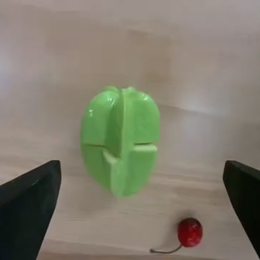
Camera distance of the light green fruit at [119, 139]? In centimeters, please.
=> about 13.6 cm
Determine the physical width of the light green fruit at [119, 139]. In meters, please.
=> about 0.047 m
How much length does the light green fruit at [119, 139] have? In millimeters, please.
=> about 70 mm
